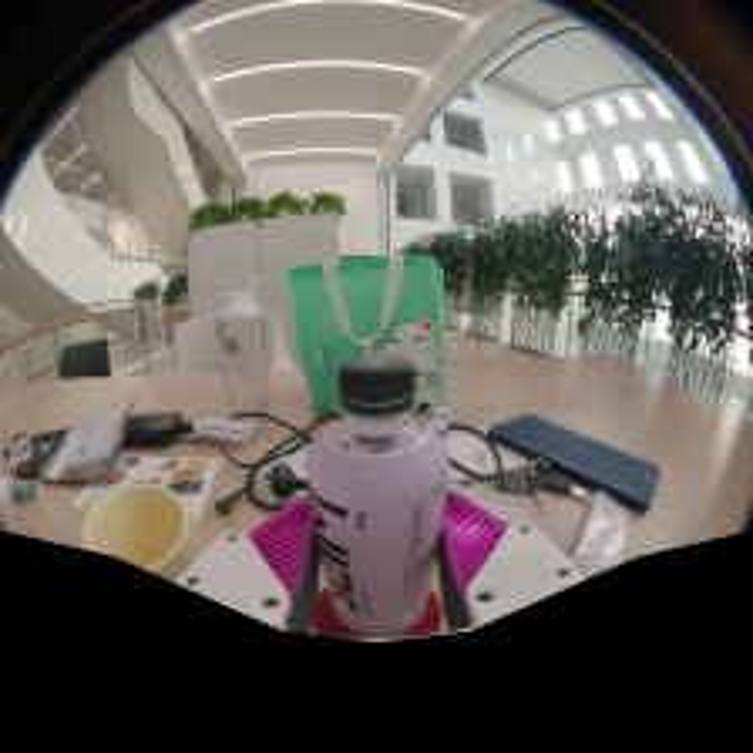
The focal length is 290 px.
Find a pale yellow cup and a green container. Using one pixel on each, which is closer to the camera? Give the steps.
Pale yellow cup: at (163, 546), depth ~ 15.1 cm
Green container: at (331, 334), depth ~ 47.3 cm
Depths: 15.1 < 47.3
Closer to the camera: pale yellow cup
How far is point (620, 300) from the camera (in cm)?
169.4
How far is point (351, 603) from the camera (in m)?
0.107
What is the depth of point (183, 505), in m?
0.143
